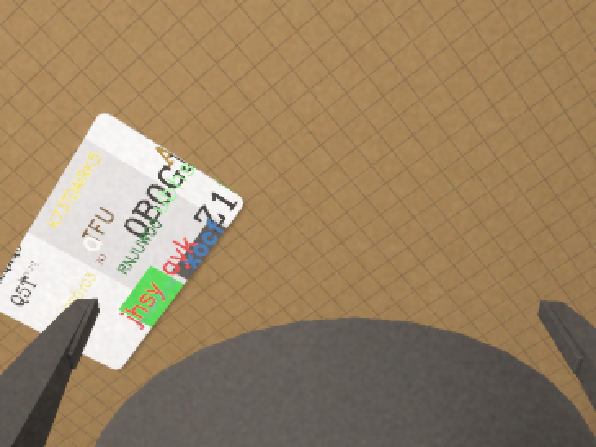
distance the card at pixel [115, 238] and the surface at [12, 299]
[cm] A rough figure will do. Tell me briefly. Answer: The distance is about 5cm.
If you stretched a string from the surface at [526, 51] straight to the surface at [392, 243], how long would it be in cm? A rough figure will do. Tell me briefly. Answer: It's about 7cm.
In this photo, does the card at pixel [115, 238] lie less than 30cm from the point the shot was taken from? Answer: Yes
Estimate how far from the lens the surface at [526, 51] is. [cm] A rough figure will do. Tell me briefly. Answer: Roughly 19cm.
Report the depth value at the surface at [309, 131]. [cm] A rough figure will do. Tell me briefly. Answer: 20cm or so.
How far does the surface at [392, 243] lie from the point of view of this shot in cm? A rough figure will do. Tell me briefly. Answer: It's roughly 22cm from the lens.
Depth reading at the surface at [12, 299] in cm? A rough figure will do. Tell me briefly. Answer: Looks like 22cm.
